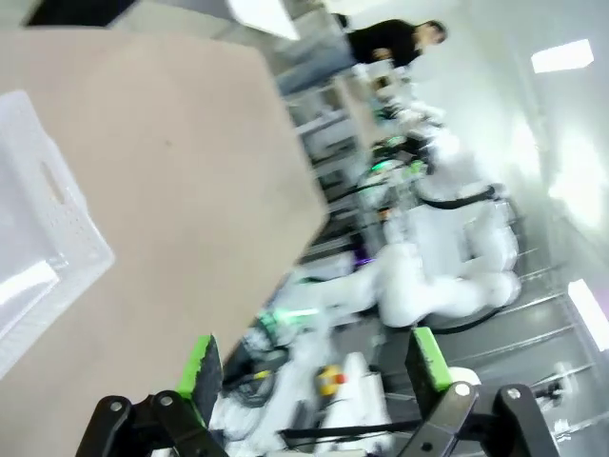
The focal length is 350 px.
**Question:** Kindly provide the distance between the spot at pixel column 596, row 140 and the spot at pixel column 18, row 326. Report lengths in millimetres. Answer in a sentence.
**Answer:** The estimated distance from the spot at pixel column 18, row 326 to the spot at pixel column 596, row 140 is 3059 millimeters.

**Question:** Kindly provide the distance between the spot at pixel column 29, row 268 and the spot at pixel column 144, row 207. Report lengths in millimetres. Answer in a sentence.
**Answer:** The estimated distance from the spot at pixel column 144, row 207 to the spot at pixel column 29, row 268 is 202 millimeters.

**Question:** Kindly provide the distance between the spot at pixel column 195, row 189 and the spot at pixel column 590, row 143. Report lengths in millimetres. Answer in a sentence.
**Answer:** The estimated distance from the spot at pixel column 590, row 143 to the spot at pixel column 195, row 189 is 2833 millimeters.

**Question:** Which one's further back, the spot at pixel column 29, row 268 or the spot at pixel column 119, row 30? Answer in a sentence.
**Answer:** Between the spot at pixel column 119, row 30 and the spot at pixel column 29, row 268, the one that lies farther from the camera is the spot at pixel column 119, row 30.

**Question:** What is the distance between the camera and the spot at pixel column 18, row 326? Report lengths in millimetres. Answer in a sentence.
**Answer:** The depth of the spot at pixel column 18, row 326 is 252 millimeters.

